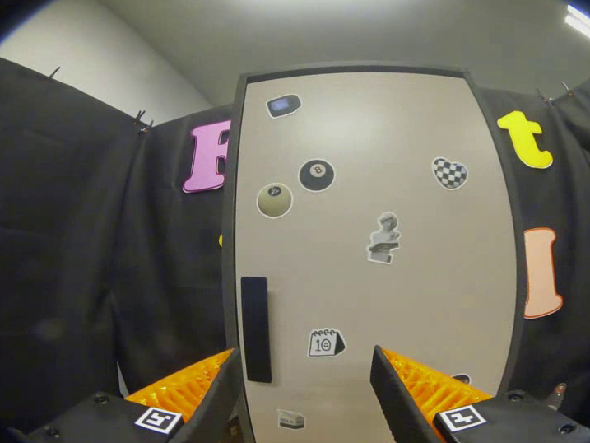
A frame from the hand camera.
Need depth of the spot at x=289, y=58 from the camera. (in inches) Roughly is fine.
94in
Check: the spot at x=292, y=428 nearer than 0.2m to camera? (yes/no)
No
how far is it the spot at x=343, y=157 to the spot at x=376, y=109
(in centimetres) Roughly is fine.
10cm
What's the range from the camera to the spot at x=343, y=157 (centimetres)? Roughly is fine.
33cm
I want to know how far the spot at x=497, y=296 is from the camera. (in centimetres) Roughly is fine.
25cm
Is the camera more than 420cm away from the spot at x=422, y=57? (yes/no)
No
